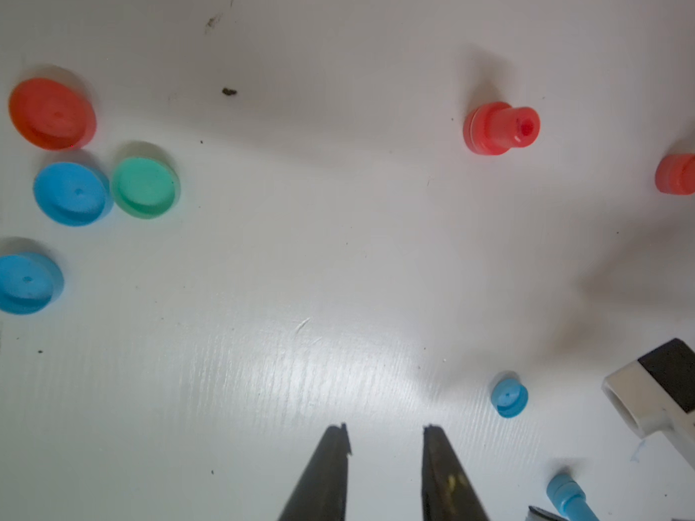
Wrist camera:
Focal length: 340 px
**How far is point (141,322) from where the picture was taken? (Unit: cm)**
About 18.5 cm.

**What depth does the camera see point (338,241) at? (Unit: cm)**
Around 18.9 cm.

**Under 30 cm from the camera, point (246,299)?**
yes

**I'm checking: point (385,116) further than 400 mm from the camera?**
no

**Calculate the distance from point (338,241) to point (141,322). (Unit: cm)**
Somewhere around 10.7 cm.

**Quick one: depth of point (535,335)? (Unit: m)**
Around 0.227 m.

